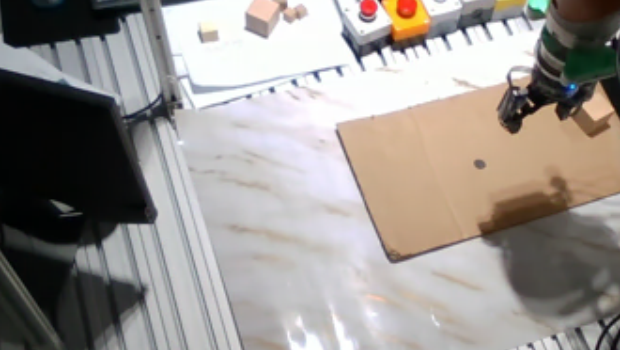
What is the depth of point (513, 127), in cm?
130.8
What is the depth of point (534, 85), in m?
1.229
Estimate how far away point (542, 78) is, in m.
1.203
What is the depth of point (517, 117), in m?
1.280
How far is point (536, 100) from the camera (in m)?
1.257
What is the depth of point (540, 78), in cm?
120.8
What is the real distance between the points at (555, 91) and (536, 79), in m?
0.032
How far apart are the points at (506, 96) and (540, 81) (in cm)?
6.2
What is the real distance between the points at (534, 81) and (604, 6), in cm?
22.5
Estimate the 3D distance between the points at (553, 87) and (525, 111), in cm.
7.8
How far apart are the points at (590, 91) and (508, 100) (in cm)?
13.4
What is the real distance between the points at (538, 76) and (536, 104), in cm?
5.9
